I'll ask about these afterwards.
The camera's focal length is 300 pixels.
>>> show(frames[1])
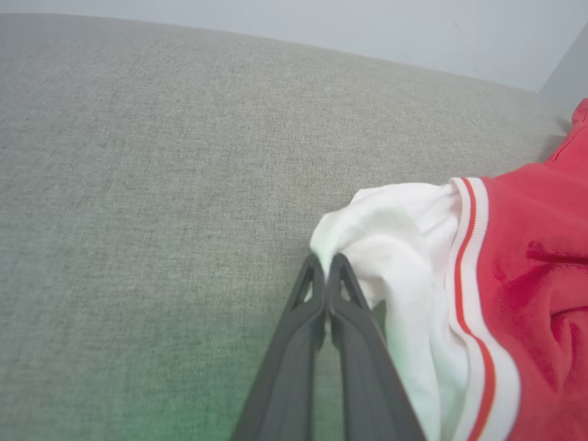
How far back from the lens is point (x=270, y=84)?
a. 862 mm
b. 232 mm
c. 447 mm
b. 232 mm
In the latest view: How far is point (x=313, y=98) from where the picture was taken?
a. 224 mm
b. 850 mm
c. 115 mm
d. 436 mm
a. 224 mm
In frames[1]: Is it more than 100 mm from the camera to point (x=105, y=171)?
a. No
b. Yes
b. Yes
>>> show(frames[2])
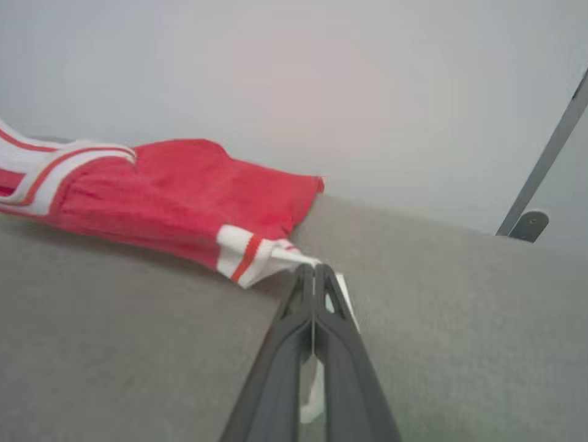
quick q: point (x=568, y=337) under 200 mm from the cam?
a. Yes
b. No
b. No
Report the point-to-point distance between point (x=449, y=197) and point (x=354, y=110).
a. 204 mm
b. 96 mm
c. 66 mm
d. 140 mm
a. 204 mm
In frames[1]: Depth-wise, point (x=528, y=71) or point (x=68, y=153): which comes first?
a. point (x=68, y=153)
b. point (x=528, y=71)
a. point (x=68, y=153)
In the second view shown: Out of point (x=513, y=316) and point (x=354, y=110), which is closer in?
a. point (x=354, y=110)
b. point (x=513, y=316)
b. point (x=513, y=316)
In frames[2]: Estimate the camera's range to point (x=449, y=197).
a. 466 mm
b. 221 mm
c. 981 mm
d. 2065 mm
a. 466 mm
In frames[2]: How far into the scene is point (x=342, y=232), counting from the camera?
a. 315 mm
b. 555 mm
a. 315 mm
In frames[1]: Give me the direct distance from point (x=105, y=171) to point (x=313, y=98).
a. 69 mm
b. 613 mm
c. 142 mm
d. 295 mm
c. 142 mm
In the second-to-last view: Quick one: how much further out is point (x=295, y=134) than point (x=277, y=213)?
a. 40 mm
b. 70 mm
a. 40 mm
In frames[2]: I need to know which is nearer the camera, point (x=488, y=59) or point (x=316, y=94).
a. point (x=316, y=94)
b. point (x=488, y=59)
b. point (x=488, y=59)
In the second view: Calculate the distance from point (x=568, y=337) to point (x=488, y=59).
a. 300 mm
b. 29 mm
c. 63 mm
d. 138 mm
a. 300 mm
